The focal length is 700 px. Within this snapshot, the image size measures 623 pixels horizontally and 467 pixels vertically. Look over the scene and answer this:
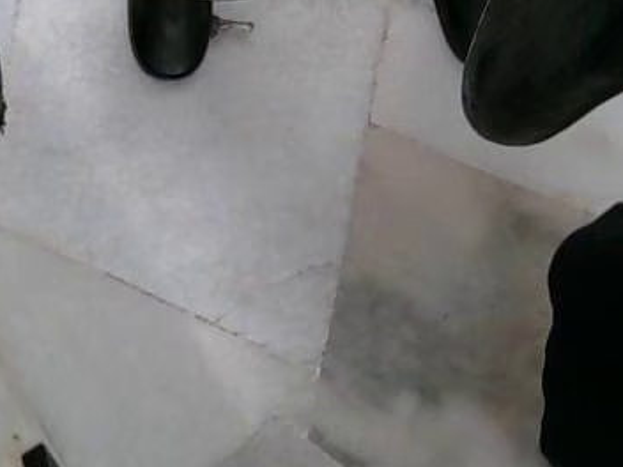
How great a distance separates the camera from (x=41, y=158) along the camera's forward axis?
1.866ft

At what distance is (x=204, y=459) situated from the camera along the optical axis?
2.056 ft

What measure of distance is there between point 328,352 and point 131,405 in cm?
17.9

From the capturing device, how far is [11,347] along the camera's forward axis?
22.85 inches

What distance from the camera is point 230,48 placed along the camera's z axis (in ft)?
1.950

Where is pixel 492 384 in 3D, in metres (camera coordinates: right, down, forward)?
(0.165, 0.139, 0.687)

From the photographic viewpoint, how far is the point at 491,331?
68.0 cm

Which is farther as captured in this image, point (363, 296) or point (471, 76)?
point (363, 296)

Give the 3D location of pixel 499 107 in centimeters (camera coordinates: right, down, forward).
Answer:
(2.5, -1.7, 9.9)

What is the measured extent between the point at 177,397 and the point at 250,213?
173 millimetres

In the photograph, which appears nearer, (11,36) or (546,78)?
(546,78)

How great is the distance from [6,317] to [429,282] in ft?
1.230

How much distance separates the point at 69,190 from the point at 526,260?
41.8cm

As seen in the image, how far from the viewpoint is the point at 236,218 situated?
0.612 m

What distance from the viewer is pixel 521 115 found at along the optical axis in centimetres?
9.7

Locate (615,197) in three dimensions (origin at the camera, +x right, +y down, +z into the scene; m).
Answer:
(0.280, -0.035, 0.692)

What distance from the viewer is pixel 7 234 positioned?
0.570m

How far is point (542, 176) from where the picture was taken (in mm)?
674

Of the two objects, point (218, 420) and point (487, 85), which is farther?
point (218, 420)

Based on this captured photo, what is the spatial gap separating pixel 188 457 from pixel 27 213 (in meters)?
0.256

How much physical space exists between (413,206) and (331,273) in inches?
3.75
